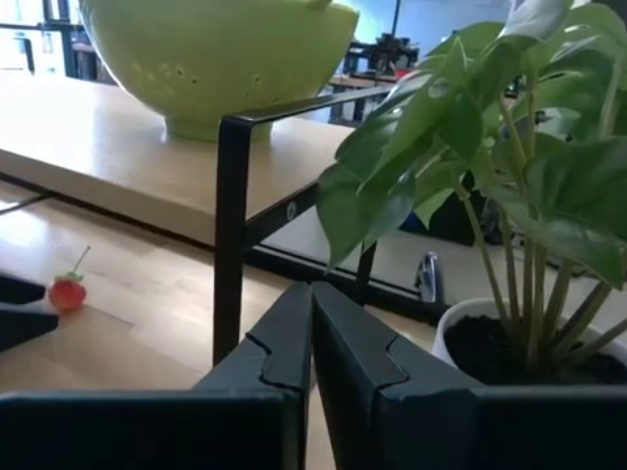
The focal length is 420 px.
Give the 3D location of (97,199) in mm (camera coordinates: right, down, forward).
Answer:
(-84, -14, 158)

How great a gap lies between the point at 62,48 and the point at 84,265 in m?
3.41

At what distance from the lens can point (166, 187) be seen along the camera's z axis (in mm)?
155

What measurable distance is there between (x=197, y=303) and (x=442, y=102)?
26.2 cm

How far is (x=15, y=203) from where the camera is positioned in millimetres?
474

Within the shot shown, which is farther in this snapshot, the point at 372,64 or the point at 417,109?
the point at 372,64

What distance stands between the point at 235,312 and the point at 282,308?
0.06 metres

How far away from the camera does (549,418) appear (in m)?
0.04

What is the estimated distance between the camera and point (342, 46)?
0.22 meters

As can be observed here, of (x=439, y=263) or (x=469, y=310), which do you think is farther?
(x=439, y=263)

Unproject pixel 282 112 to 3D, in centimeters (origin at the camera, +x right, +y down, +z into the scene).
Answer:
(-1.0, -4.0, 13.9)

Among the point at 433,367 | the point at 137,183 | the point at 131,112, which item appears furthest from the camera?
the point at 131,112

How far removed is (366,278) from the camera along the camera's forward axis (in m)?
0.35

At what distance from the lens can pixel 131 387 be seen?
0.820 feet

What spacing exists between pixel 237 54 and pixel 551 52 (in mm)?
126

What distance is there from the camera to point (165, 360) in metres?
0.28

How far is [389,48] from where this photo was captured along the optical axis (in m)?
3.15
